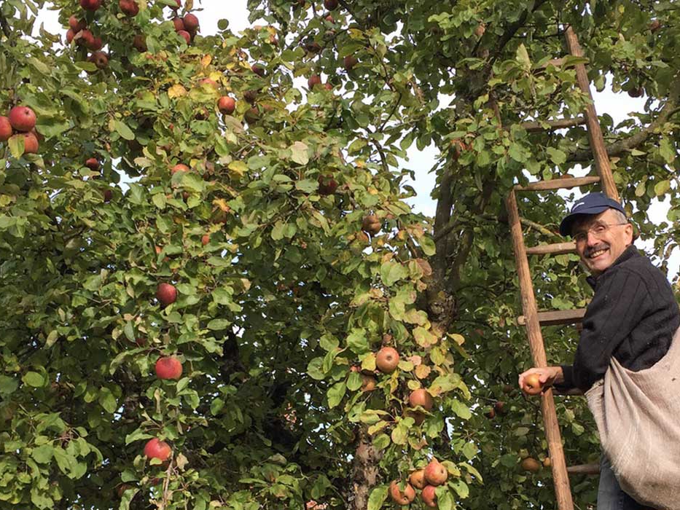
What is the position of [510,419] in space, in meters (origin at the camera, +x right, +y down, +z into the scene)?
(1.01, 0.97, 5.92)

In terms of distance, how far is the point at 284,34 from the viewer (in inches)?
273

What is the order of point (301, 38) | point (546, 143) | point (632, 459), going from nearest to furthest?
point (632, 459) < point (546, 143) < point (301, 38)

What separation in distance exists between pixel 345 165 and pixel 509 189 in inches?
32.9

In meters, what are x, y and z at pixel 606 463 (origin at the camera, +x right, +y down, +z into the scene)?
(0.91, 0.71, 3.39)

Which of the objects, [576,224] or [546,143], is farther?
[546,143]

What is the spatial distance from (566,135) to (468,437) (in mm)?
1726

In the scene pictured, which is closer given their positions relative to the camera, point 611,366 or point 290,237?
point 611,366

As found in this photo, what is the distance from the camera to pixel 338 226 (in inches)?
180

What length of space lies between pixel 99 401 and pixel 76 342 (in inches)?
16.5

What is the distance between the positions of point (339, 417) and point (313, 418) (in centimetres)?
16

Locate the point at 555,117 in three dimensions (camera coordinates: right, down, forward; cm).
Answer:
(125, -80, 581)

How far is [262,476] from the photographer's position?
534cm

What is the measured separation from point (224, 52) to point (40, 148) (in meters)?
1.58

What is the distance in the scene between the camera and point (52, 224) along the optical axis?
17.6 ft

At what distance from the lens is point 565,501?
4.21m

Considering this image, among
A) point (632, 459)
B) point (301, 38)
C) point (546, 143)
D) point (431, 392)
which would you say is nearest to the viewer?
point (632, 459)

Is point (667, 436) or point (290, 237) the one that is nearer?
point (667, 436)

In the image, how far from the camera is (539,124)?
4997 mm

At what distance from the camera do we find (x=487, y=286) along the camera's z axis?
634 centimetres

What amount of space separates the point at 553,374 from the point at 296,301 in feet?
9.58

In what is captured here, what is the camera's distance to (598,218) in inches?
138

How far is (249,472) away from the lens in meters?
5.48
